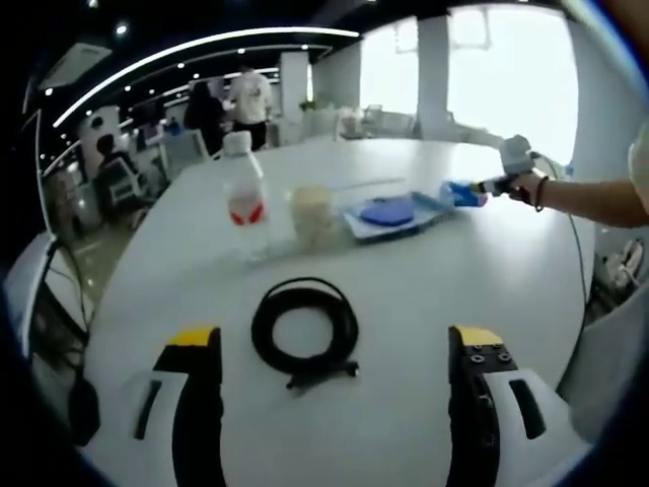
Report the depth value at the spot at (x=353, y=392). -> 0.151 m.
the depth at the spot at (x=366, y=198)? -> 0.457 m.
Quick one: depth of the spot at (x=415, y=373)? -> 0.160 m.
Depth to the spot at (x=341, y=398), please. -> 0.147 m.
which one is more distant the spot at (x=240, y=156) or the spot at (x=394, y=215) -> The spot at (x=394, y=215).
